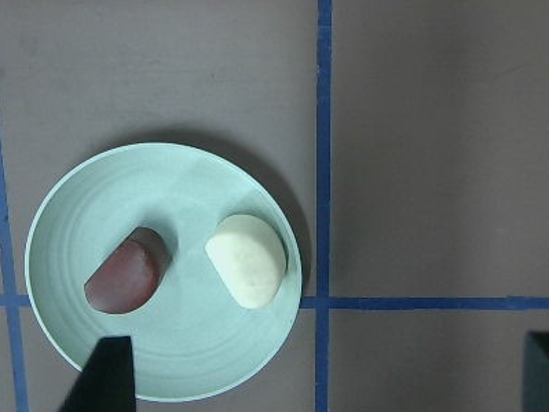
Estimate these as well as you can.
fingertip approach distance the plate @ 189,367 (mm)	311
shift to point the jaws at the plate @ 189,367 (mm)	78 left, 164 down
